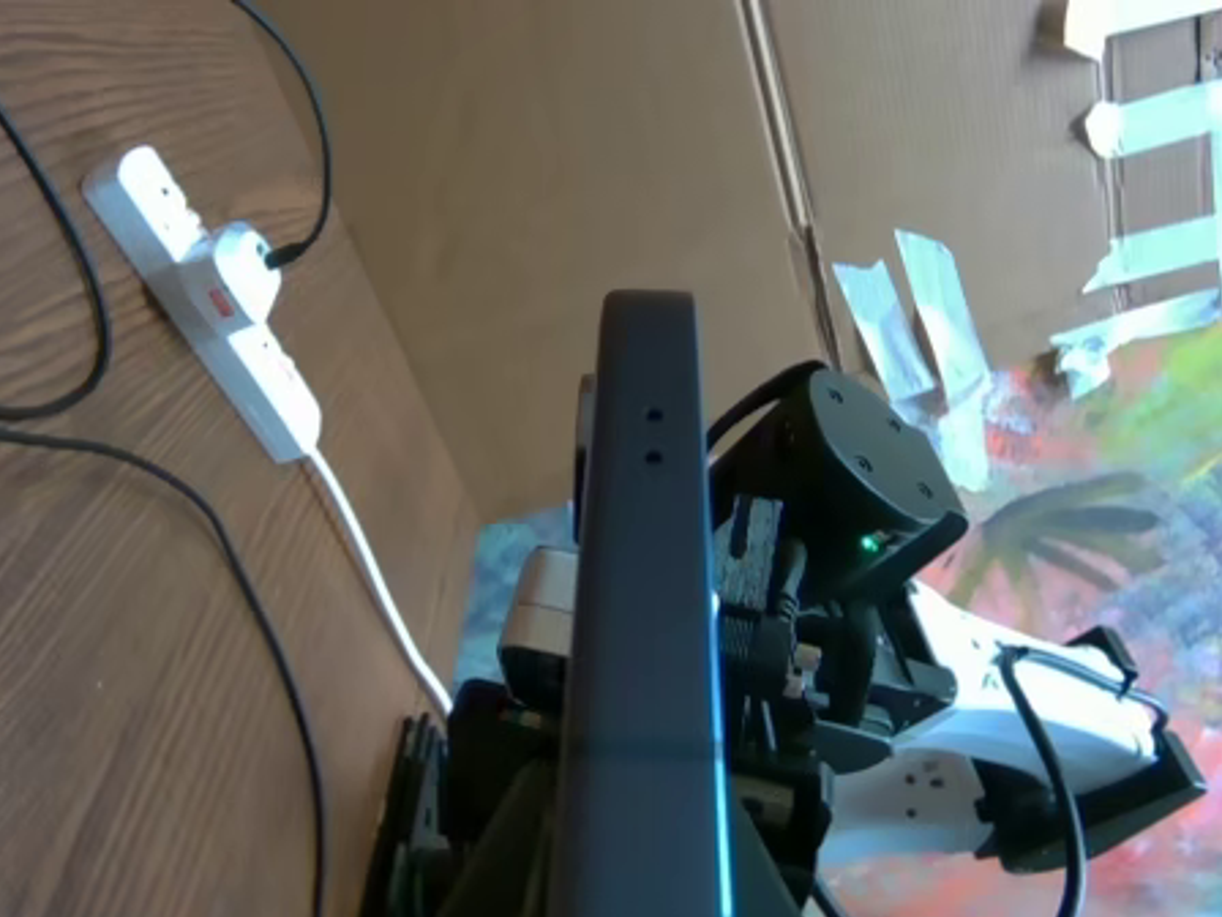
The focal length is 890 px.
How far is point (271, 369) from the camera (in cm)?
57.4
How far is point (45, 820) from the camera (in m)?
0.328
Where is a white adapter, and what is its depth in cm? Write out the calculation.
Location: (205, 271)
Opposite edges: (127, 154), (321, 421)
Apparent size = √((321 − 127)² + (421 − 154)²) = 330 px
Real size ≈ 20.1 cm
Depth = focal length × real size ÷ apparent size = 890 × 20.1 ÷ 330 = 54.2 cm
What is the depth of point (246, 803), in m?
0.450
